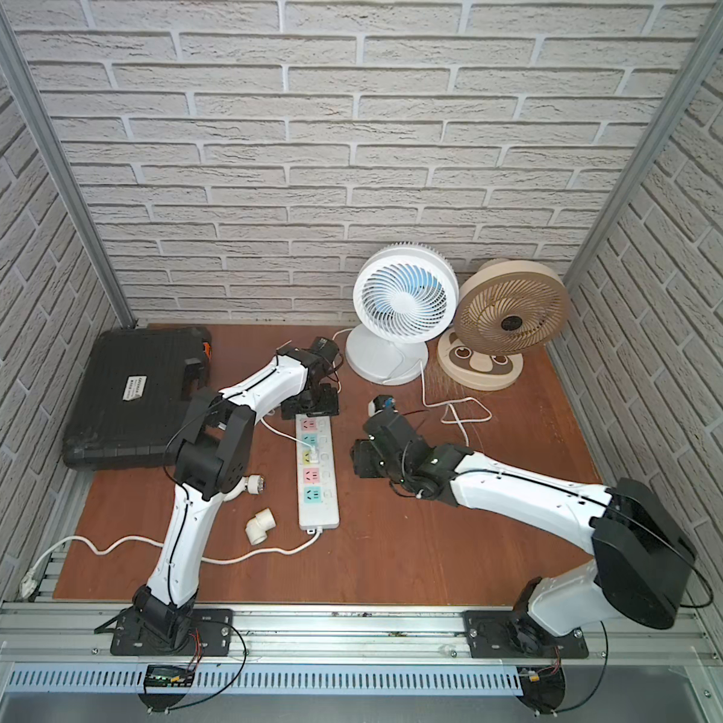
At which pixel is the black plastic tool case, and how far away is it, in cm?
(140, 392), 98.3 cm
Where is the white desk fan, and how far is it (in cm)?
(404, 294), 90.8 cm
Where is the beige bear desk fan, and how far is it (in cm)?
(506, 311), 92.2 cm
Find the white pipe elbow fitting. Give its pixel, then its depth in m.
(258, 528), 0.844 m
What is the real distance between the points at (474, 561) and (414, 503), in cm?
15.0
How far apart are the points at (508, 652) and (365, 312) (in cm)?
68.4
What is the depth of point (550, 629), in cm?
62.7
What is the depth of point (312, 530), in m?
0.86
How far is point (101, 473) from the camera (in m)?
0.94
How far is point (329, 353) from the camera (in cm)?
87.4
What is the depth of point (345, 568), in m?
0.83
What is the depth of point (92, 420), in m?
0.94
